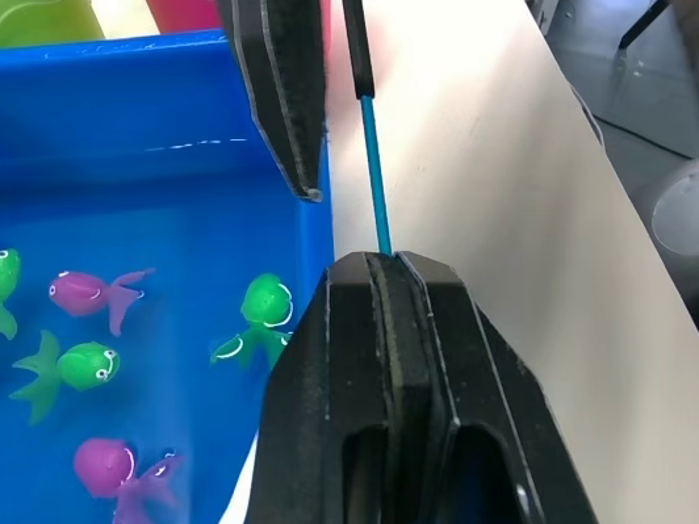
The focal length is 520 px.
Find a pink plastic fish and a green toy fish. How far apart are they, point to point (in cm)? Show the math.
Pink plastic fish: pixel (82, 294), depth ≈ 20.4 cm
Green toy fish: pixel (268, 301), depth ≈ 19.9 cm
Offset in the image plane ≈ 7.5 cm
Depth offset = 20.4 - 19.9 = 0.5 cm
Total distance = sqrt(offset in the image plane^2 + depth offset^2) = sqrt(7.5^2 + 0.5^2) = 7.5 cm
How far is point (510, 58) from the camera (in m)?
0.32
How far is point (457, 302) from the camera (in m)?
0.07
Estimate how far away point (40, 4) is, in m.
0.23
